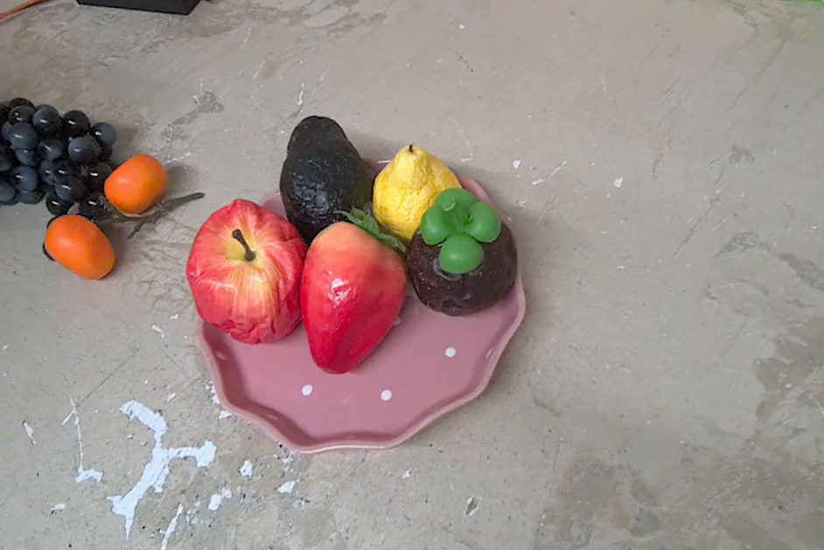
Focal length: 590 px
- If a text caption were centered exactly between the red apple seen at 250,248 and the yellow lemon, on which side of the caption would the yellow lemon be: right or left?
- right
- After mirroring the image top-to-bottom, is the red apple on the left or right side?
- left
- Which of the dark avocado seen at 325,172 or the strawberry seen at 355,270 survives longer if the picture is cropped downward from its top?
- the strawberry
